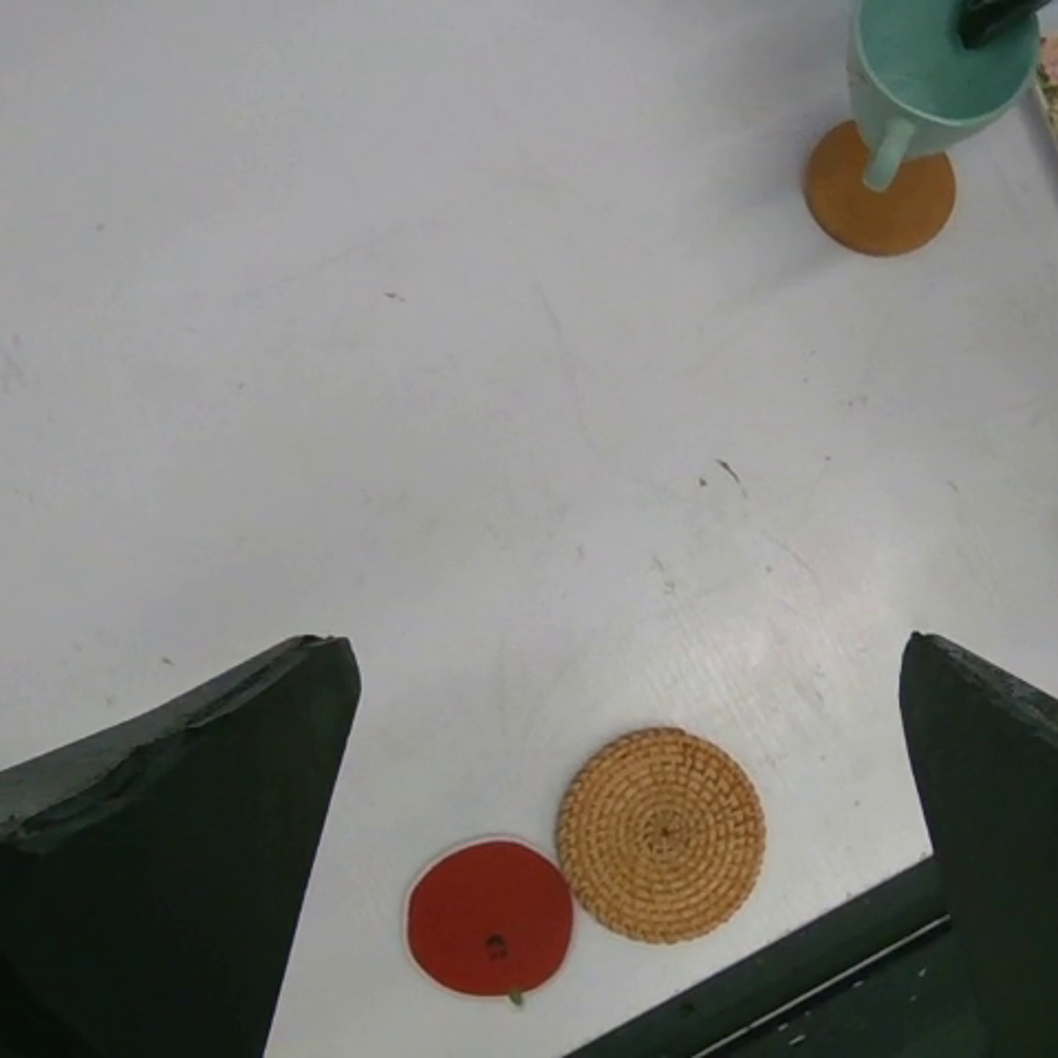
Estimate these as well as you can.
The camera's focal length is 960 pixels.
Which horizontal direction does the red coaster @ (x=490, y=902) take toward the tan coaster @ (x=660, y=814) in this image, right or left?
right

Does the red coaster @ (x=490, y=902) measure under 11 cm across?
yes

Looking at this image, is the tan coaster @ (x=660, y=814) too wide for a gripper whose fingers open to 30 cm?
no

